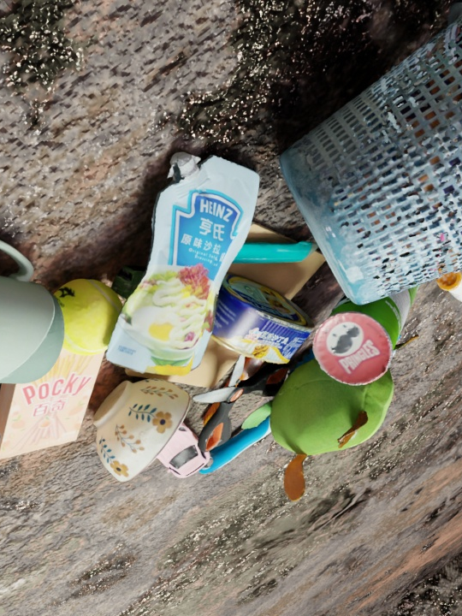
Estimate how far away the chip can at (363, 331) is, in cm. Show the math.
Edges: (320, 368), (415, 288)
Physical span across the view ≈ 12.6 cm
Span in pixels = √((415 - 320)² + (368 - 288)²) = 124 px
Focal length ≈ 790 px
Distance from the camera = focal length × physical span / span in pixels = 790 × 12.6 / 124 = 80.3 cm
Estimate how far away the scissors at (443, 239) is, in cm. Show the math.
Edges: (434, 205), (449, 272)
Physical span across the view ≈ 7.9 cm
Span in pixels = √((449 - 434)² + (272 - 205)²) = 69 px
Distance from the camera = focal length × physical span / span in pixels = 790 × 7.9 / 69 = 90.4 cm
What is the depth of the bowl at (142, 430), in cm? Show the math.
Edges: (174, 384), (108, 471)
Physical span across the view ≈ 11.2 cm
Span in pixels = √((174 - 108)² + (471 - 384)²) = 109 px
Distance from the camera = focal length × physical span / span in pixels = 790 × 11.2 / 109 = 81.2 cm
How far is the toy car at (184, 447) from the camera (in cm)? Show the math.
Edges: (174, 431), (208, 464)
Physical span across the view ≈ 5.8 cm
Span in pixels = √((208 - 174)² + (464 - 431)²) = 47 px
Distance from the camera = focal length × physical span / span in pixels = 790 × 5.8 / 47 = 97.5 cm
